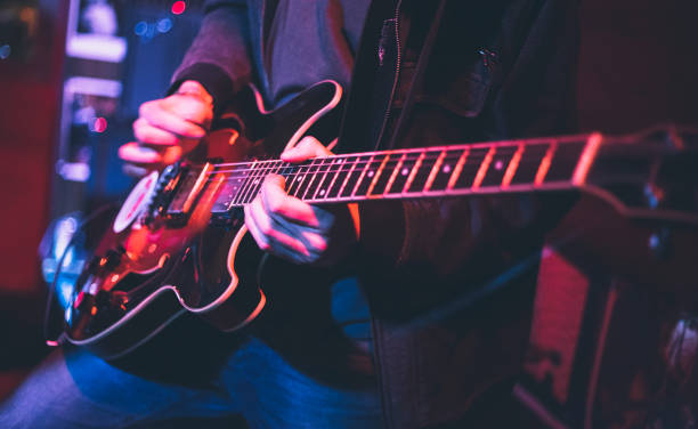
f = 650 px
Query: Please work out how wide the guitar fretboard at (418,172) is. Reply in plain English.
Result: The width of the guitar fretboard at (418,172) is 5.6 centimeters.
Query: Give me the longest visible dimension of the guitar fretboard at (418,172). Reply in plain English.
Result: Along its longest axis, the guitar fretboard at (418,172) measures 43.0 centimeters.
